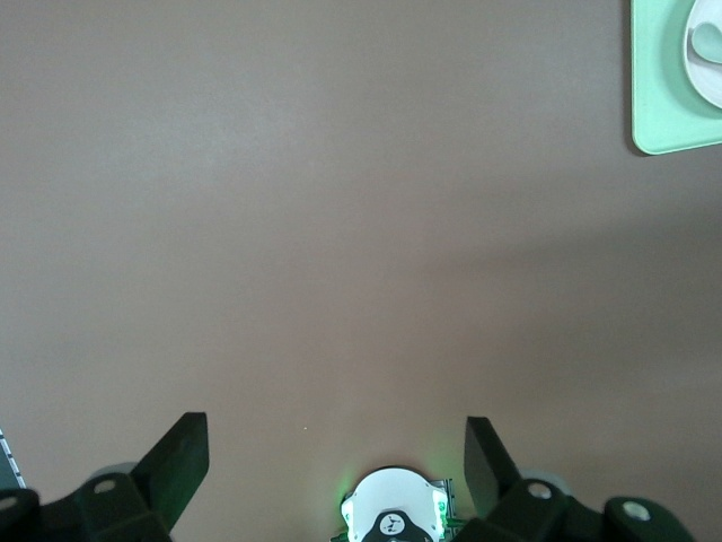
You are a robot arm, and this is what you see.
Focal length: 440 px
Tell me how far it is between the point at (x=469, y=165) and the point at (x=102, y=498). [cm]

Roughly 60.1 cm.

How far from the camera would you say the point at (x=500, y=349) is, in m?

Roughly 0.699 m.

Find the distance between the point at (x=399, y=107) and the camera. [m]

Roughly 0.604 m.

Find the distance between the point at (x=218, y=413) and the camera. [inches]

Roughly 28.9 in.

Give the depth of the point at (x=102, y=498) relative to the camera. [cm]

Roughly 10.2 cm.

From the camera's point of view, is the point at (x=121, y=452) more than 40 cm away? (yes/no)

Yes.

